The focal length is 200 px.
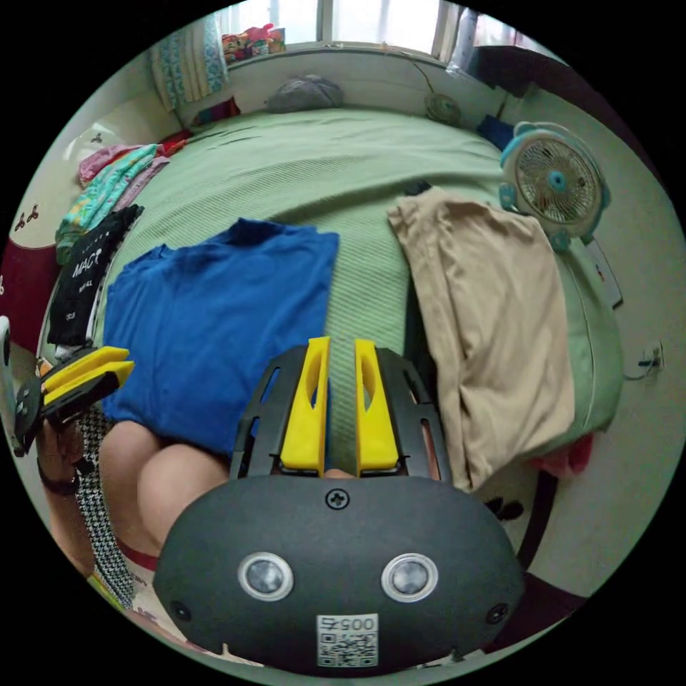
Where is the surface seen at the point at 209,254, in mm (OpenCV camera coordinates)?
(-191, -128, 224)

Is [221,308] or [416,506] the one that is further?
[221,308]

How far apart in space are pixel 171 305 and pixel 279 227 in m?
0.187

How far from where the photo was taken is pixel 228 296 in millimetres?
216

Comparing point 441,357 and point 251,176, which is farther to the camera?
point 251,176

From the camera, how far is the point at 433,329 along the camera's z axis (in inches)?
6.58

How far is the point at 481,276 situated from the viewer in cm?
17.1

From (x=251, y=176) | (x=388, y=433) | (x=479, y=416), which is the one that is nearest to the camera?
(x=388, y=433)

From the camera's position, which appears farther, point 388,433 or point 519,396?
point 519,396

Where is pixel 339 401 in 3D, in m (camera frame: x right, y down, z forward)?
(-0.006, 0.053, 0.189)

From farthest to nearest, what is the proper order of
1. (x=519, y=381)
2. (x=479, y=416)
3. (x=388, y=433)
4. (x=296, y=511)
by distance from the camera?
1. (x=519, y=381)
2. (x=479, y=416)
3. (x=388, y=433)
4. (x=296, y=511)

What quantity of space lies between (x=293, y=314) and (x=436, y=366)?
0.147 meters

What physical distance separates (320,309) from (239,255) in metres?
0.146

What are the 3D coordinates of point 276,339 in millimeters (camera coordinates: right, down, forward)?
(-69, -7, 194)

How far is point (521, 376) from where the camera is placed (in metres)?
0.153

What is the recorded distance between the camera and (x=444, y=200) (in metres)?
0.178

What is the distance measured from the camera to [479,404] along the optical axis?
0.446ft

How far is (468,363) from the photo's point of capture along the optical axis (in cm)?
14.2

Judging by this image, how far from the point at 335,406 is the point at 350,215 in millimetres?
258

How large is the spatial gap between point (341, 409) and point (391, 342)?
0.084 meters

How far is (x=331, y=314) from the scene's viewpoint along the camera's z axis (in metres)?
0.216

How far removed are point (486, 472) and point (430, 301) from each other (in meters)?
0.156

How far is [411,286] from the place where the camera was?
0.218 m
